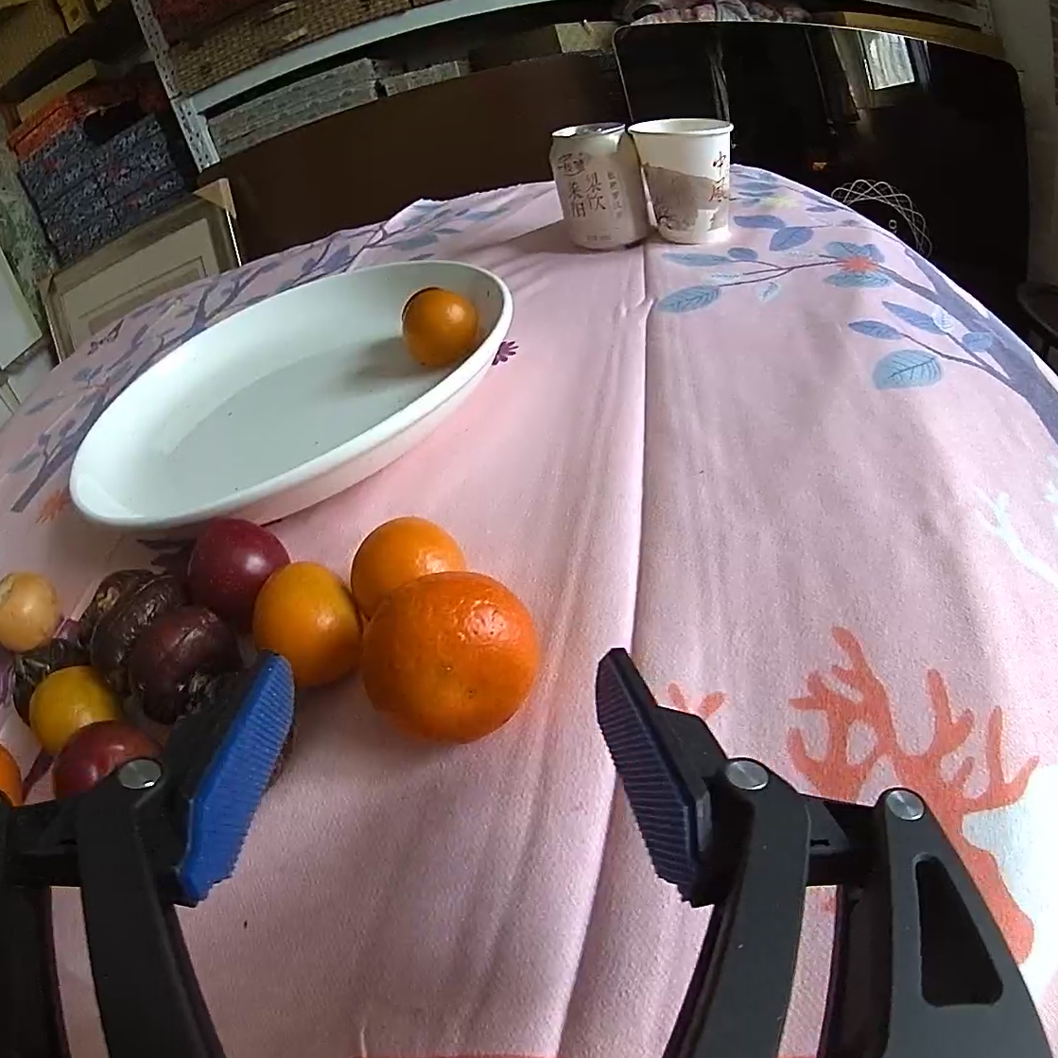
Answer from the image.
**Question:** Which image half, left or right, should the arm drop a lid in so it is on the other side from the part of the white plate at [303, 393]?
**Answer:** Right.

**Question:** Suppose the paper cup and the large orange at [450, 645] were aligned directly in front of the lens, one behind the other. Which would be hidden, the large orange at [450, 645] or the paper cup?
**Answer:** The paper cup.

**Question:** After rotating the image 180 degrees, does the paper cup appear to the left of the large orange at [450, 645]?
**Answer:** Yes.

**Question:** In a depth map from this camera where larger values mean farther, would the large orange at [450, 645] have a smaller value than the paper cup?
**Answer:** Yes.

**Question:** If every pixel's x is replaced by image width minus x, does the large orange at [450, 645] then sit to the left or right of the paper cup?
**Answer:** Right.

